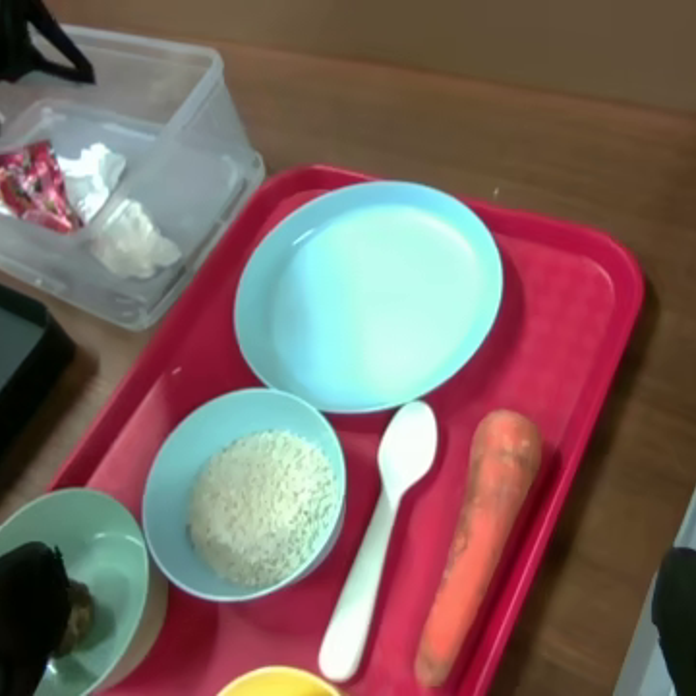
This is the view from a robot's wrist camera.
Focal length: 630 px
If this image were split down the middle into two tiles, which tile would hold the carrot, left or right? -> Right.
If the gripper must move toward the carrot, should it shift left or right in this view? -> Right.
